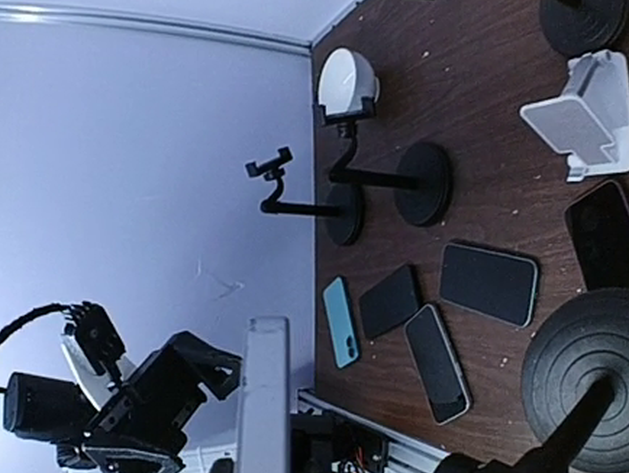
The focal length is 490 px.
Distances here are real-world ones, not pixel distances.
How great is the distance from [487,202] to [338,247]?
0.356 m

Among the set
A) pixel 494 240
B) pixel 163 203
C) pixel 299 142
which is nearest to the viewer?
pixel 494 240

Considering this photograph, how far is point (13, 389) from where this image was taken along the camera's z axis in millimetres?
358

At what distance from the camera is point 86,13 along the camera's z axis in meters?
0.821

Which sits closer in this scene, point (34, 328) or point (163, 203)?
point (34, 328)

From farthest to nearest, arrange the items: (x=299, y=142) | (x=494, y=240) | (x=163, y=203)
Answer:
1. (x=299, y=142)
2. (x=163, y=203)
3. (x=494, y=240)

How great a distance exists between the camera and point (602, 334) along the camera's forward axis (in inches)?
9.33

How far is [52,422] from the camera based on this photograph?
0.363 m

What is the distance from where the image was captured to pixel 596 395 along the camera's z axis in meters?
0.218

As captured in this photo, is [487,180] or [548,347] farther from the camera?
[487,180]

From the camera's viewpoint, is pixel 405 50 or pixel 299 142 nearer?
pixel 405 50

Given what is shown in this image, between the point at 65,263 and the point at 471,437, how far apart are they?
699mm

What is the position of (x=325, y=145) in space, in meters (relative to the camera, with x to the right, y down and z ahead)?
(0.022, -0.171, 0.924)

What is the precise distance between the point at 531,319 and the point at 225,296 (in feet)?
1.930

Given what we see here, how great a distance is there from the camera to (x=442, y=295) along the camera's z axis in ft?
1.950

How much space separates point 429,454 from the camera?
0.603 m

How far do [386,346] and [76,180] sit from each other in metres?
0.601

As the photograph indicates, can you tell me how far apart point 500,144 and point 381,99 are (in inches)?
10.55

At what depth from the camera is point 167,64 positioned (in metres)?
0.905

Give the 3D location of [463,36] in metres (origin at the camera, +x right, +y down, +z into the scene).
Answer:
(0.195, -0.251, 0.576)

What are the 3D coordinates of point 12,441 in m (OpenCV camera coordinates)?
(-0.527, 0.376, 0.707)

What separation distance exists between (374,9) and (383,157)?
0.847 feet

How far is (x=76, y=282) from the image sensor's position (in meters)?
0.793
